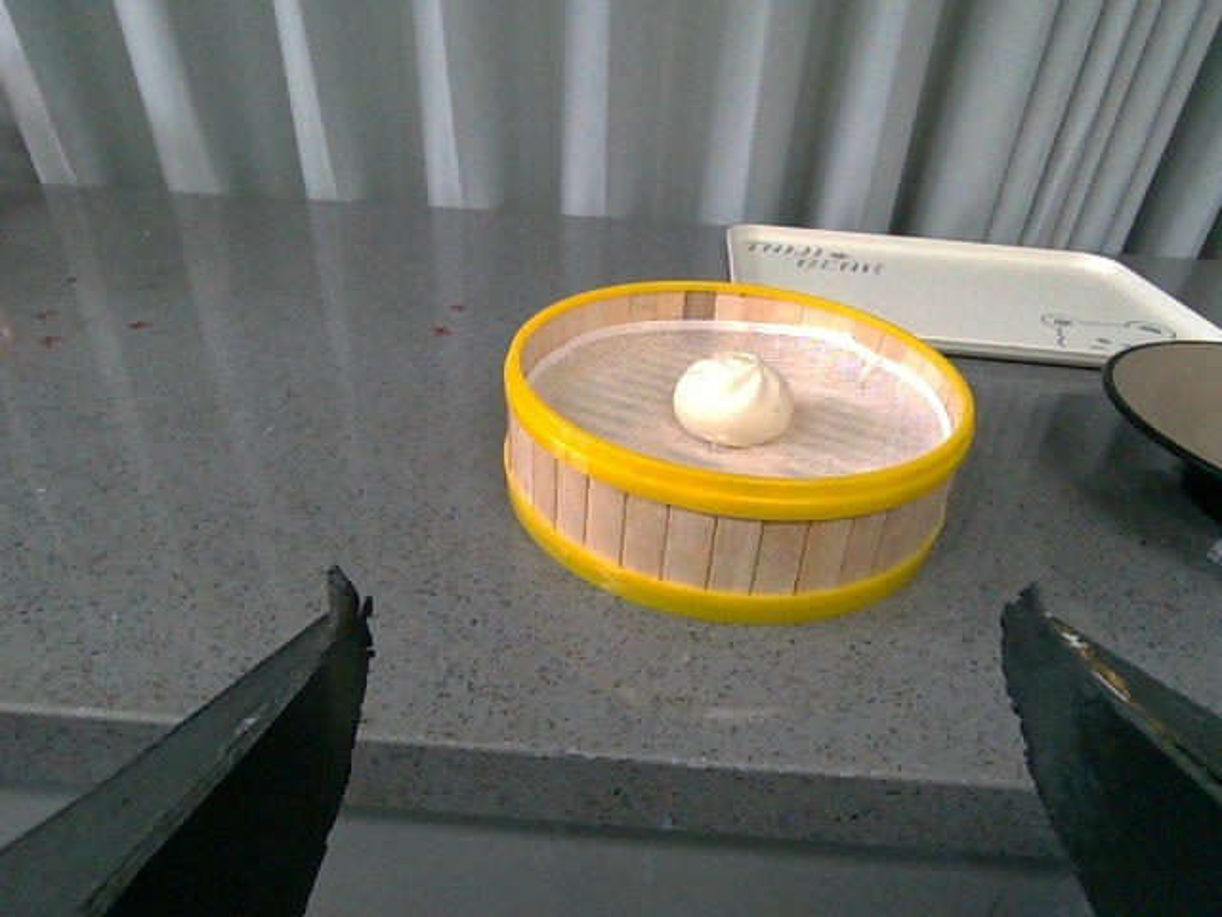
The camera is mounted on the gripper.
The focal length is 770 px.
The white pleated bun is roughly 57 mm across.
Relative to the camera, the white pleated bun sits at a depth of 351 mm.
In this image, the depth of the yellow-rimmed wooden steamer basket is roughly 280 mm.
